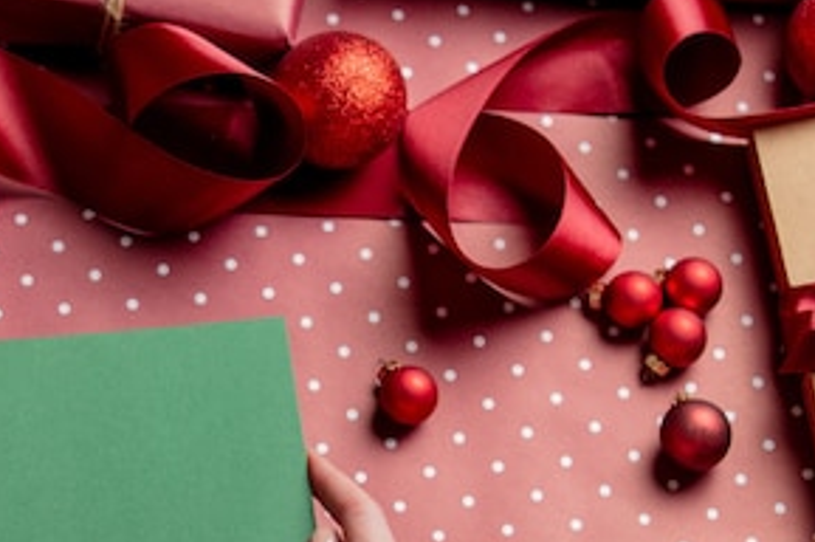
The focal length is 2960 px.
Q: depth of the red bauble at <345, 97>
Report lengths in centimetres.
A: 130
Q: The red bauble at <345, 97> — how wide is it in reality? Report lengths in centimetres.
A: 6
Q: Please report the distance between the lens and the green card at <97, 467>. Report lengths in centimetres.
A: 127
